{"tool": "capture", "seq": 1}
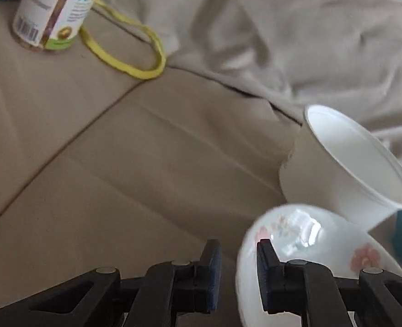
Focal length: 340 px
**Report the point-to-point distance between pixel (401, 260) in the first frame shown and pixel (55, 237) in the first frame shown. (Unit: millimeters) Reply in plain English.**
My estimate is 374 mm.

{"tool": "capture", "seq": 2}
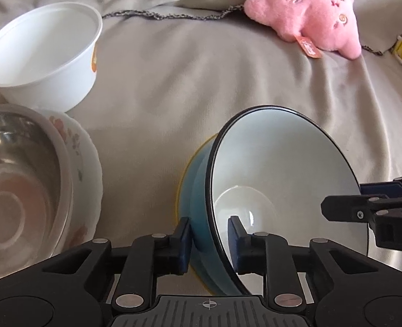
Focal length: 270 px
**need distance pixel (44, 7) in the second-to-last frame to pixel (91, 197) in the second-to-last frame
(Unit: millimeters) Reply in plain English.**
I'd say 206 mm.

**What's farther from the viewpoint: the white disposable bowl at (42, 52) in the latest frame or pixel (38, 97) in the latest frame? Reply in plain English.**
The white disposable bowl at (42, 52) in the latest frame is more distant.

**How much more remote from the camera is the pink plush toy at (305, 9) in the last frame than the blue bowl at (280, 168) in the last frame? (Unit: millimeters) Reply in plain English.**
Estimated 185 mm.

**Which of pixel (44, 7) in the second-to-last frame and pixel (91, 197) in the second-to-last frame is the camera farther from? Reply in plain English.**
Pixel (44, 7) in the second-to-last frame.

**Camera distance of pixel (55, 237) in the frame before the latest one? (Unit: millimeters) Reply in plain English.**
The camera is 206 mm from pixel (55, 237) in the frame before the latest one.

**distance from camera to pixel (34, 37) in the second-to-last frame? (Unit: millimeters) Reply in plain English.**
I'd say 318 mm.

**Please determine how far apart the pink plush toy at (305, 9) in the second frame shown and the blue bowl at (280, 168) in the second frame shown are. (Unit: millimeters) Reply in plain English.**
Somewhere around 341 mm.

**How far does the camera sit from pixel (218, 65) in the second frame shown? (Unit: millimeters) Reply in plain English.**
Somewhere near 346 mm.

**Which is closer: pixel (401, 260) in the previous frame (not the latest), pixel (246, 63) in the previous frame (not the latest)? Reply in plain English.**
The closer one is pixel (401, 260) in the previous frame (not the latest).

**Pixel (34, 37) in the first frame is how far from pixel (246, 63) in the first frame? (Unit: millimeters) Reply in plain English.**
Roughly 334 mm in a straight line.

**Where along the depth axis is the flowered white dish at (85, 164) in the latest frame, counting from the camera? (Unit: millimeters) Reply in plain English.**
Around 213 mm.

